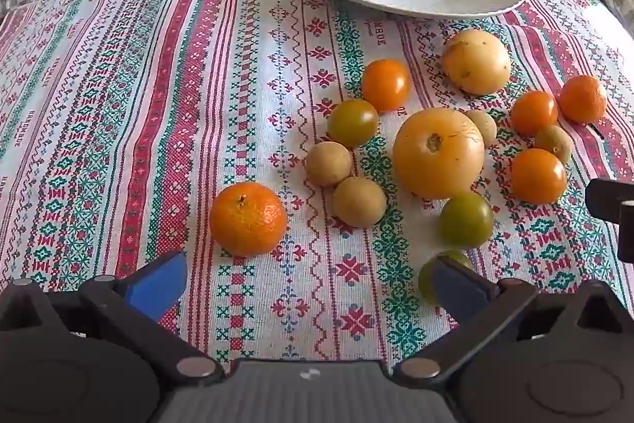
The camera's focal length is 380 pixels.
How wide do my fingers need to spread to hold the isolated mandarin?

Approximately 3.7 cm.

